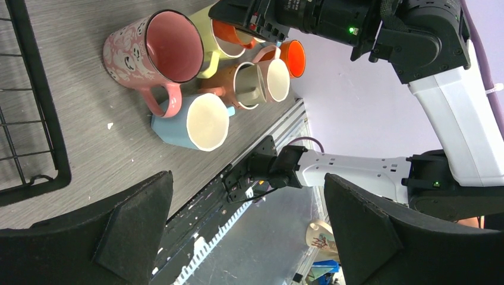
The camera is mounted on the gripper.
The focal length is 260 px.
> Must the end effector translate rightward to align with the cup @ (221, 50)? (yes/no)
no
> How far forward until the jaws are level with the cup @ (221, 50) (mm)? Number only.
267
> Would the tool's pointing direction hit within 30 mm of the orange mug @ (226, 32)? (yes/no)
no
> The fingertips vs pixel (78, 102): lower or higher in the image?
lower
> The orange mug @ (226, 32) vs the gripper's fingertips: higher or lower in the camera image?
higher
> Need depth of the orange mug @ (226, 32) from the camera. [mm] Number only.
365
